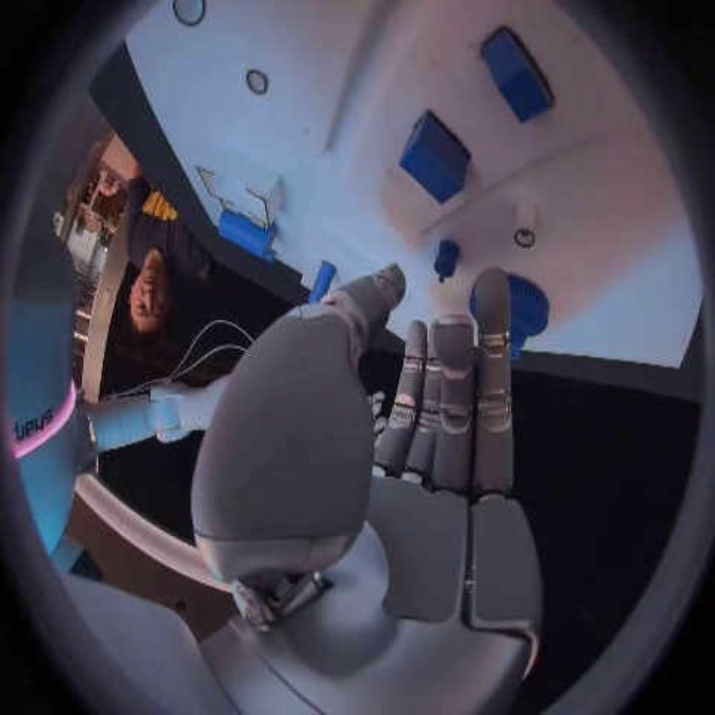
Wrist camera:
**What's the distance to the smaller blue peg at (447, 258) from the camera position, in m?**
approx. 0.107 metres

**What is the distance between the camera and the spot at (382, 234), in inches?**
approx. 5.1 inches

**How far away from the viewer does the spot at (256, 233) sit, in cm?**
approx. 17.4 centimetres

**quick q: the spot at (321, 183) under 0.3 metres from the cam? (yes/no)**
yes

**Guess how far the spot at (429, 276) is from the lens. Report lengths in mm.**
approx. 146 millimetres

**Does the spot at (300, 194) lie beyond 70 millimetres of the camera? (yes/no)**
yes

